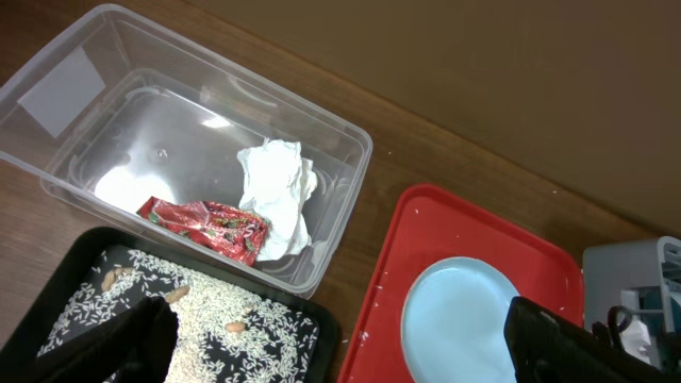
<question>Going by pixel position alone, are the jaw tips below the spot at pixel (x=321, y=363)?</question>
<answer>No.</answer>
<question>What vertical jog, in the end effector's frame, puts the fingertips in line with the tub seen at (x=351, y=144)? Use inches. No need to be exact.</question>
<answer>Down by 2 in.</answer>
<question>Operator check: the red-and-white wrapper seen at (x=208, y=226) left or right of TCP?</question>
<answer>Left.</answer>
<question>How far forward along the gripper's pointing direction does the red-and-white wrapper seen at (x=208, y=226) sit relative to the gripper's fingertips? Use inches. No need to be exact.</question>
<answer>10 in.</answer>
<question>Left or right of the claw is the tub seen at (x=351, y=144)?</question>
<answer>Right.</answer>
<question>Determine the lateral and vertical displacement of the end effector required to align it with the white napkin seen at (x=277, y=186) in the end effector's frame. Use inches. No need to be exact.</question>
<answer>Left by 3 in and down by 4 in.</answer>
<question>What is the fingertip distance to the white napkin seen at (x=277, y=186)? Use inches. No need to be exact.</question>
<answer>12 in.</answer>
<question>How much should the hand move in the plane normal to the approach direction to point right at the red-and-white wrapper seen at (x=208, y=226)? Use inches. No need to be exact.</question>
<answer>Left by 6 in and down by 5 in.</answer>
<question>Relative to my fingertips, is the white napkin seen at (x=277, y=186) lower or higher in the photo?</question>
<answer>Higher.</answer>
